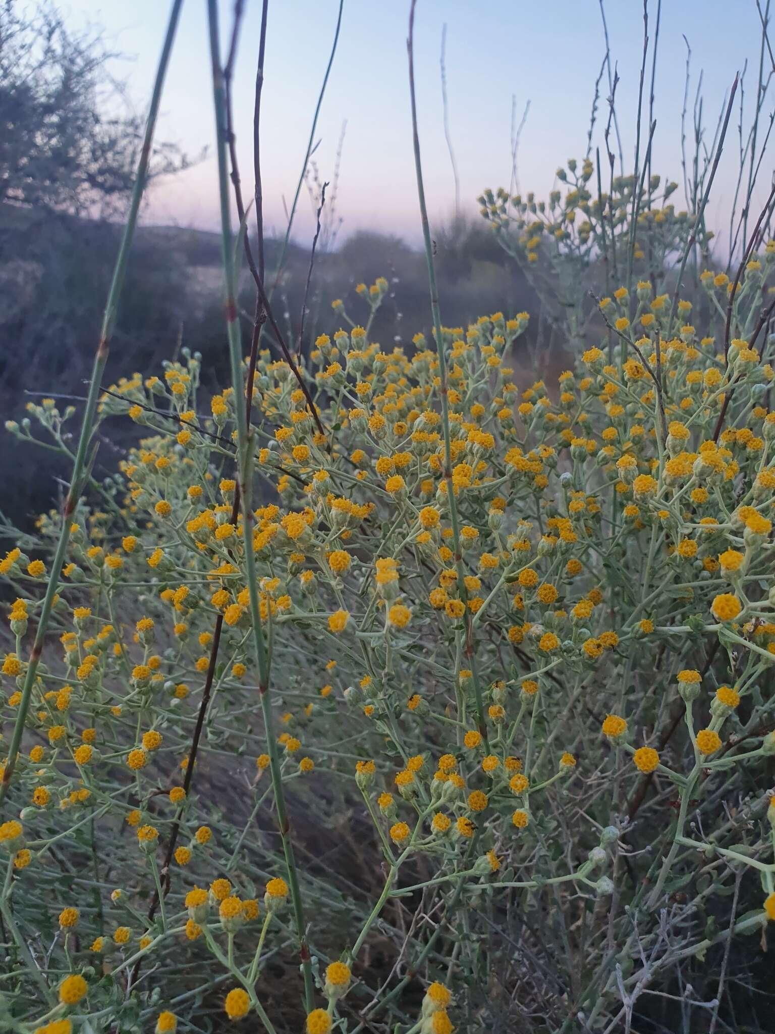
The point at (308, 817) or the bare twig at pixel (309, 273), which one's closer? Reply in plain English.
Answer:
That would be the bare twig at pixel (309, 273).
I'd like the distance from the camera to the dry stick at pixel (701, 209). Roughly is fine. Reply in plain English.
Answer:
The dry stick at pixel (701, 209) sits about 0.48 m away.
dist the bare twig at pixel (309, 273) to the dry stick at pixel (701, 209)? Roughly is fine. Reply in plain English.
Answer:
Looks like 0.22 m.
